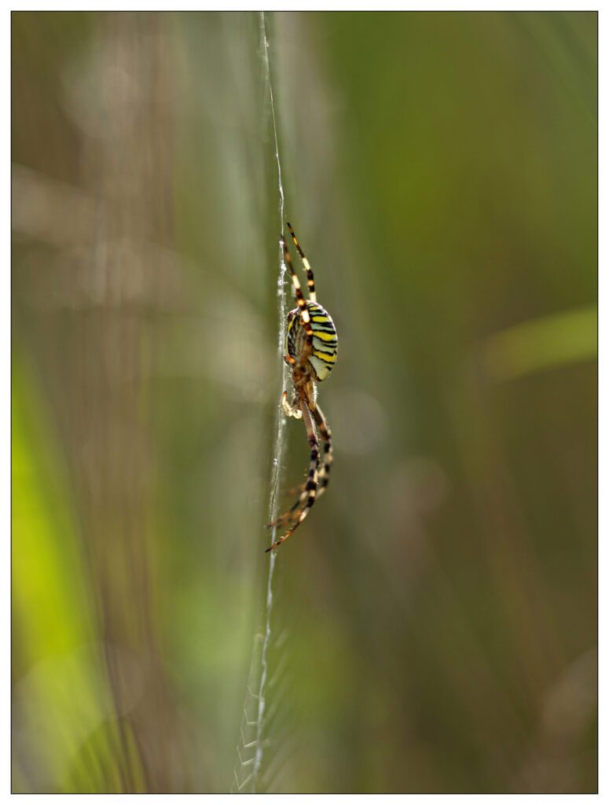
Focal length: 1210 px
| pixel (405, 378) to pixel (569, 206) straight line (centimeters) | 3.7 |
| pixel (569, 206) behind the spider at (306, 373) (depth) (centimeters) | 3.5 |
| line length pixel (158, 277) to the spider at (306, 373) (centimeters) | 3.6 |
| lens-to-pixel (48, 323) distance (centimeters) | 19.4 |
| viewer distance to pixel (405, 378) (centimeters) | 19.3 |
